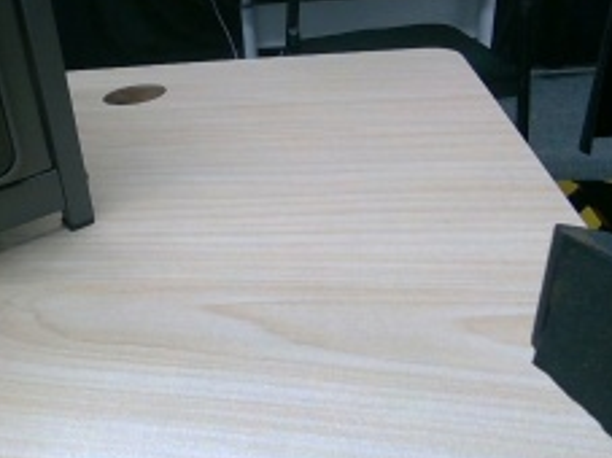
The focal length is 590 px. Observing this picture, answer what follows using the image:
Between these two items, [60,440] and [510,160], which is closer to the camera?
[60,440]

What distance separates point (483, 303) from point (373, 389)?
73 mm

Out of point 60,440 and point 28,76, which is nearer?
point 60,440

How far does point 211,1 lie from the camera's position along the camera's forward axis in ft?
7.058

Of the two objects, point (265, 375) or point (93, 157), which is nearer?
point (265, 375)

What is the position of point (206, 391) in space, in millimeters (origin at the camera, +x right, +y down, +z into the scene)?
(-39, 63, 225)

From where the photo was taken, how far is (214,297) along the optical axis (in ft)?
0.910

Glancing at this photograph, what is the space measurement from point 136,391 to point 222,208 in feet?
0.499

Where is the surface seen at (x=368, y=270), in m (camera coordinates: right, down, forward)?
(0.028, 0.020, 0.295)

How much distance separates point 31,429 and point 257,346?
0.308ft

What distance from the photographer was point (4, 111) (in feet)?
0.908

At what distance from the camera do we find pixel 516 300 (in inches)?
10.74

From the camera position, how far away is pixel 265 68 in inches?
25.12

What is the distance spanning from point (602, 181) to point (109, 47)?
173.3 cm

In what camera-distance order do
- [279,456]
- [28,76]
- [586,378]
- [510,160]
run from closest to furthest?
1. [586,378]
2. [279,456]
3. [28,76]
4. [510,160]

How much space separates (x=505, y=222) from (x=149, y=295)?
0.627ft

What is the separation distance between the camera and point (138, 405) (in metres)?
0.218

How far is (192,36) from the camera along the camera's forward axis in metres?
2.224

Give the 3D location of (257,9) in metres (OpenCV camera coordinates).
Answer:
(-0.167, -0.750, 1.971)

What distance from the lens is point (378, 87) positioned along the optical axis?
55.4 cm

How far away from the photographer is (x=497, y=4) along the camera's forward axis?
1.775m

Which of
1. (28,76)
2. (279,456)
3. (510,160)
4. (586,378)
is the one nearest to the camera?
(586,378)

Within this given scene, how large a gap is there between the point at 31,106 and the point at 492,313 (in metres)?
0.244
